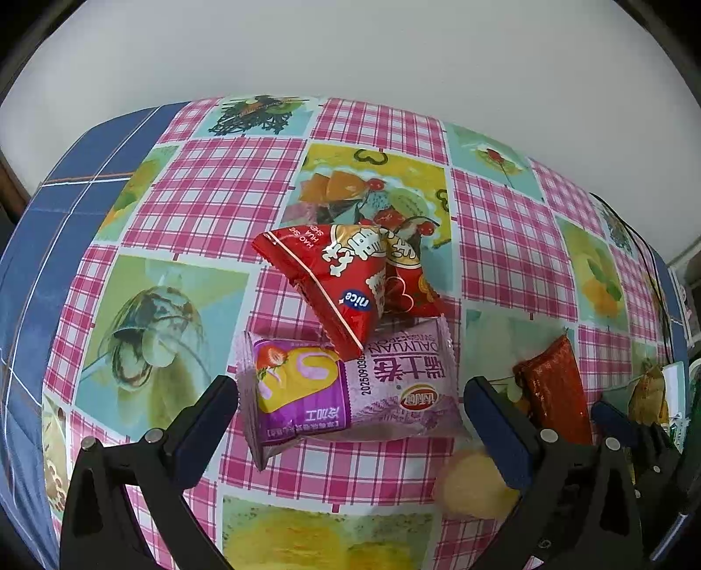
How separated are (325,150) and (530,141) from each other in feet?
0.833

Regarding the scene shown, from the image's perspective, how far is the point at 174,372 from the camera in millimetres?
123

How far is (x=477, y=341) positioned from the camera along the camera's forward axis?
0.492ft

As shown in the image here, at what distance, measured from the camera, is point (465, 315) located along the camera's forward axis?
0.155 metres

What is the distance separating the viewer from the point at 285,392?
10.1 centimetres

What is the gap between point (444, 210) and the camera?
182 millimetres

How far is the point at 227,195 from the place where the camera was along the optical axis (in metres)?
0.167

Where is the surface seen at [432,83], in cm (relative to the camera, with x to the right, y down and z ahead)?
(8.6, -22.6, 20.2)

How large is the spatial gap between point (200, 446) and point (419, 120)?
30.9 cm

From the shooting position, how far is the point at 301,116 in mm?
207

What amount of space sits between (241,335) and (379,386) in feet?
0.257

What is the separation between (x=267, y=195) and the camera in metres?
0.170

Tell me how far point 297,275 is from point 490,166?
227 mm

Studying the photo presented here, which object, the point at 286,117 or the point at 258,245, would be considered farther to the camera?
the point at 286,117

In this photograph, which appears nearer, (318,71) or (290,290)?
(290,290)

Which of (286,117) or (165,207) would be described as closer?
(165,207)

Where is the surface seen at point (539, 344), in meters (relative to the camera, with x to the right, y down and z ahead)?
(0.134, 0.031, 0.154)

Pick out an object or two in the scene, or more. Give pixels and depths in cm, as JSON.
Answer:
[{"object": "purple packet", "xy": [350, 390], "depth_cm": 10.3}]
